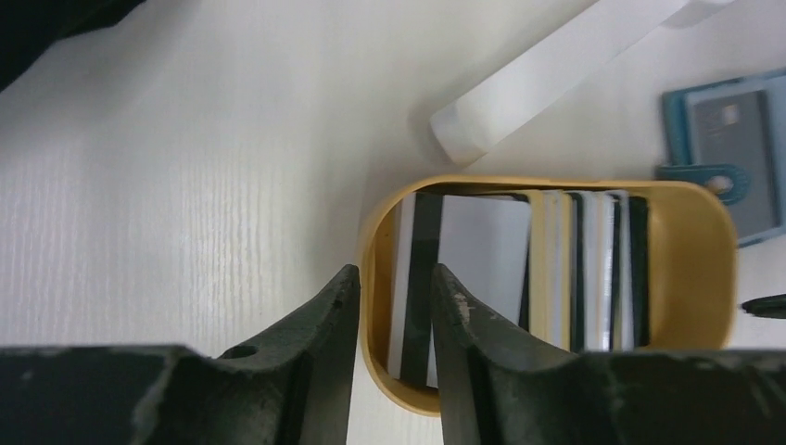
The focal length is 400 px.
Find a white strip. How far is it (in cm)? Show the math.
Pixel: (556, 74)
Endpoints: (543, 39), (574, 84)
Size in the image = √((574 - 543)² + (84 - 39)²) = 55 px
True size ≈ 2.7 cm
Depth = focal length · true size / size in the image = 400 · 2.7 / 55 = 19.6 cm
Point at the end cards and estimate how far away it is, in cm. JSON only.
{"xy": [422, 278], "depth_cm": 17.3}
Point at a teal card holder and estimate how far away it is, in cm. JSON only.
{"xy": [732, 158], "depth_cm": 23.8}
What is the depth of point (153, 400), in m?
0.03
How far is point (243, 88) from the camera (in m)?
0.18
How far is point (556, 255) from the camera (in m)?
0.19
